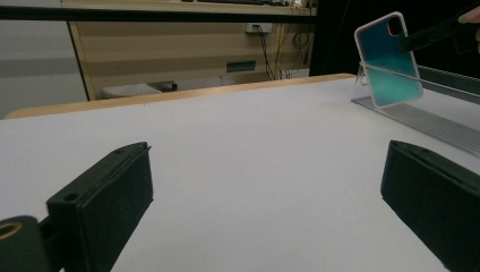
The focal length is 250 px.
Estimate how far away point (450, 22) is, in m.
0.331
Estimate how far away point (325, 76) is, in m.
0.696
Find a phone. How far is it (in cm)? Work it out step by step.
Pixel: (387, 64)
Edge pixels: (376, 20), (399, 102)
Size in the image = √((399 − 376)² + (102 − 20)²) = 85 px
Physical size ≈ 14.2 cm
Distance from the camera = focal length × physical size ÷ size in the image = 250 × 14.2 ÷ 85 = 41.8 cm
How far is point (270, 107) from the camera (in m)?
0.421
